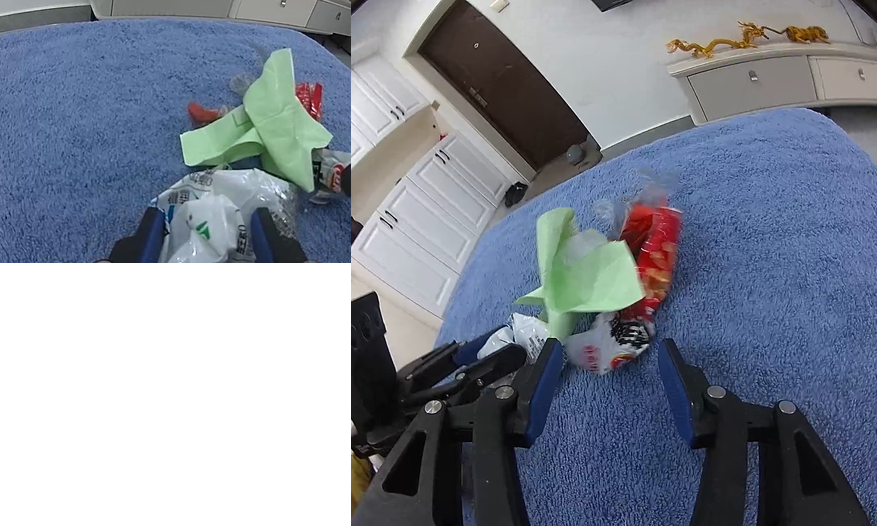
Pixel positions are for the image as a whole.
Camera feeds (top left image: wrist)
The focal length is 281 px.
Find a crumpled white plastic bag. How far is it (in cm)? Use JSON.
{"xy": [207, 253], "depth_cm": 9.9}
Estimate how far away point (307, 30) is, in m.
1.66
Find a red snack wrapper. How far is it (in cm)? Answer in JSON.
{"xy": [311, 101], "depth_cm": 20.0}
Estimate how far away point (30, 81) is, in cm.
18.3
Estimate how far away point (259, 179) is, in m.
0.13
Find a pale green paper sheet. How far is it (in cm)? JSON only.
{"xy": [271, 117], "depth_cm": 15.1}
